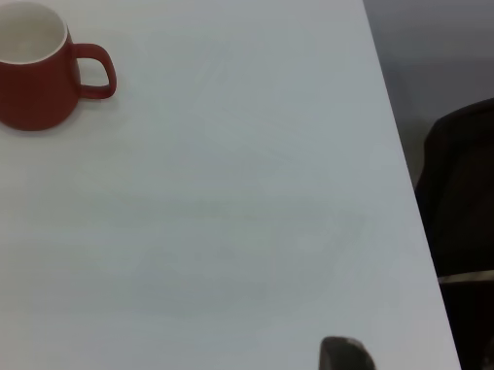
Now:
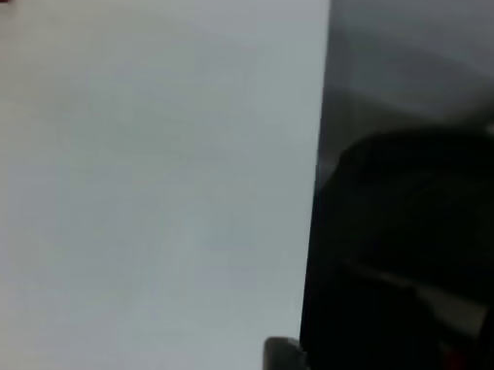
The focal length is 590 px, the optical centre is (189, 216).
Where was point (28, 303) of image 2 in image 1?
[185, 321]
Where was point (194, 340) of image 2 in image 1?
[344, 327]
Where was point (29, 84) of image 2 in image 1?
[141, 153]
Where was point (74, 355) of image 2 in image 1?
[237, 358]
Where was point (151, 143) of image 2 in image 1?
[251, 172]
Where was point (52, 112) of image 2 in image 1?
[164, 169]
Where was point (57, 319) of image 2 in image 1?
[213, 329]
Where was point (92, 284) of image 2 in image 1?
[235, 295]
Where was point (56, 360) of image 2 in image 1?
[223, 365]
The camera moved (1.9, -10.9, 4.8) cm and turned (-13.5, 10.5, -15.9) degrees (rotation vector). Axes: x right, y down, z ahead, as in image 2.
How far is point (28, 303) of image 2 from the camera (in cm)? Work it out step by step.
Same point in image 1: (185, 321)
Lens distortion: small
Without the rotation = (185, 321) rotated by (13.5, -10.5, 15.9) degrees = (67, 163)
Parallax in y = 163 − 303 = -140 px
Pixels from centre = 163 − 216 = -53 px
Depth = (focal length × move down − pixels from centre × move ahead) / parallax = (590 × (-10.9) − (-53) × 4.8) / (-140) = (-6431 − (-254.4)) / (-140) = -6176.6 / (-140) = 44.1 cm
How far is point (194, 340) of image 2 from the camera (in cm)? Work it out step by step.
Same point in image 1: (344, 327)
Lens distortion: small
Without the rotation = (344, 327) rotated by (13.5, -10.5, 15.9) degrees = (216, 209)
Parallax in y = 209 − 340 = -131 px
Pixels from centre = 209 − 216 = -7 px
Depth = (focal length × move down − pixels from centre × move ahead) / parallax = (590 × (-10.9) − (-7) × 4.8) / (-131) = (-6431 − (-33.6)) / (-131) = -6397.4 / (-131) = 48.8 cm
